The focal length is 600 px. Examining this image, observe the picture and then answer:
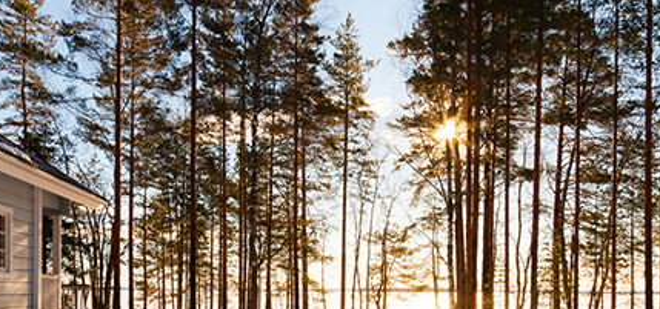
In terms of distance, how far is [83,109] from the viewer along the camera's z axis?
64.0ft

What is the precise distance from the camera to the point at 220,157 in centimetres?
2229

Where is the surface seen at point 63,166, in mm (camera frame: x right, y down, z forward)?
(-10677, 489, 23664)

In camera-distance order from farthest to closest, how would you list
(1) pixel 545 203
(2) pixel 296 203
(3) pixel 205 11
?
1. (1) pixel 545 203
2. (2) pixel 296 203
3. (3) pixel 205 11

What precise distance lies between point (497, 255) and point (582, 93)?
12736 mm

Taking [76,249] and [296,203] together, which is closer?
[296,203]

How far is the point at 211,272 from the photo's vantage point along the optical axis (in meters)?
30.8

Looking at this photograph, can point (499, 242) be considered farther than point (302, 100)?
Yes

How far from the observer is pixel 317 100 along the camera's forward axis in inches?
777

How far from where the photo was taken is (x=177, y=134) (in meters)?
22.7

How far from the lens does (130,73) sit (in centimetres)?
1859

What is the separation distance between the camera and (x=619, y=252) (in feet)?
84.4

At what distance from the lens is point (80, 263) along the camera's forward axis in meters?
27.6

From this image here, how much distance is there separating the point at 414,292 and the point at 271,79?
17.4 meters

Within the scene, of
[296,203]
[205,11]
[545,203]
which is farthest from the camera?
[545,203]

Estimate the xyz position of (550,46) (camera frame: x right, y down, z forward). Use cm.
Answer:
(509, -249, 1444)

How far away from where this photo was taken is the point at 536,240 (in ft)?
48.0

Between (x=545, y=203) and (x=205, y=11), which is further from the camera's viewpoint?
(x=545, y=203)

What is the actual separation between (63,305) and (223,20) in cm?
888

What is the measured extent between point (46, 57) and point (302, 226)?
904 cm

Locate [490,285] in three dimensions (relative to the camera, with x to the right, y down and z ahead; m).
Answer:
(4.05, 3.33, 15.44)

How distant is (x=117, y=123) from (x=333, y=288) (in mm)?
21669

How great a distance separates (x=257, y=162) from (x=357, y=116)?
19.2 ft
